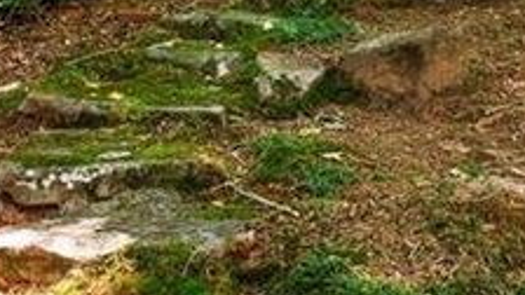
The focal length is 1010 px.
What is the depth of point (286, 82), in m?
4.234
